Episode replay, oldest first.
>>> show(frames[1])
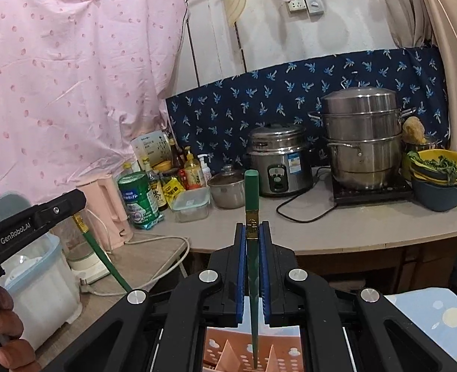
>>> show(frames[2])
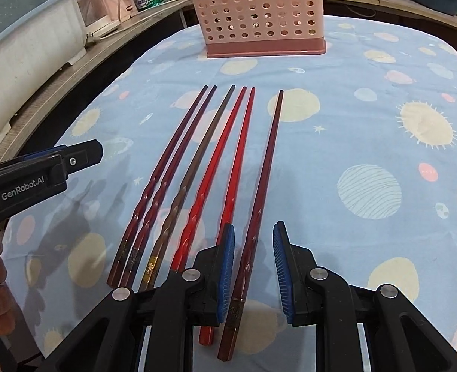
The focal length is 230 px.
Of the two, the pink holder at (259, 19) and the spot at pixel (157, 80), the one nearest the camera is the pink holder at (259, 19).
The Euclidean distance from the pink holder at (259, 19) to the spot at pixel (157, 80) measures 0.177 m.
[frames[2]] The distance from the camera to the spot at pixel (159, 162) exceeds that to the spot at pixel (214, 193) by 0.035 m.
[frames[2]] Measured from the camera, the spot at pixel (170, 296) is 0.069 m away.
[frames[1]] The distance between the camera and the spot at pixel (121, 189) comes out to 0.813 m.
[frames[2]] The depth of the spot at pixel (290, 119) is 0.199 m.
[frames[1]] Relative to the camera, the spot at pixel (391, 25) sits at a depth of 0.718 m.
